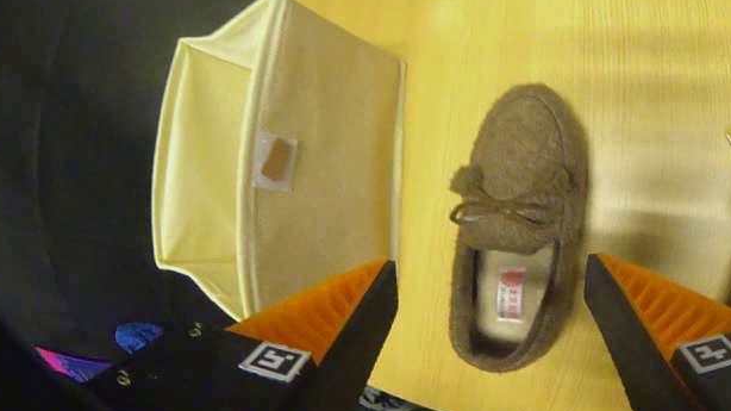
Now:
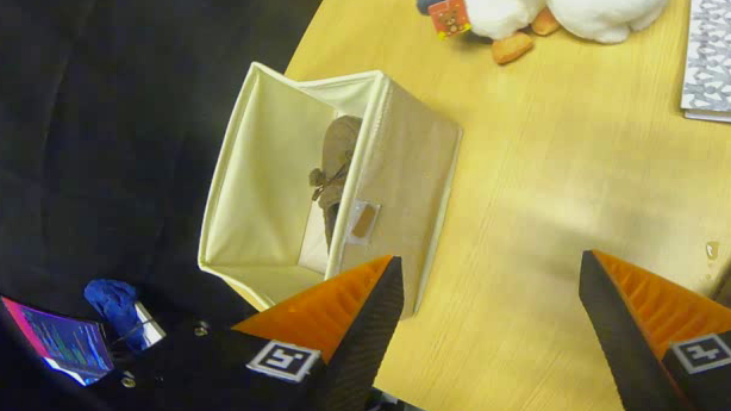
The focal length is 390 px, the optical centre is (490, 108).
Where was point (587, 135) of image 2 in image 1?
[541, 34]
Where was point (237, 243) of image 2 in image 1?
[195, 237]
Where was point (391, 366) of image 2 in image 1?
[387, 362]
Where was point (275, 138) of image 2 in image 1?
[218, 114]
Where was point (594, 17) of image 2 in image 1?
out of view
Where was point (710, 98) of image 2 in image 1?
out of view
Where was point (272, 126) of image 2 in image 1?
[211, 102]
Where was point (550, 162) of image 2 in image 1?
[507, 74]
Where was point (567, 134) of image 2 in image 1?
[518, 39]
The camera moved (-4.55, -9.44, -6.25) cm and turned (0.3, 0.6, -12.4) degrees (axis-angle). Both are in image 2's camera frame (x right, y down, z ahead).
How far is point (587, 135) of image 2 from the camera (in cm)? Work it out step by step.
In image 1: (541, 34)
Lens distortion: too large to triangulate
Depth by eye ~ 40.4 cm
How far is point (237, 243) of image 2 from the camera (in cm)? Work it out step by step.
In image 1: (195, 237)
Lens distortion: too large to triangulate
Depth by eye ~ 35.9 cm
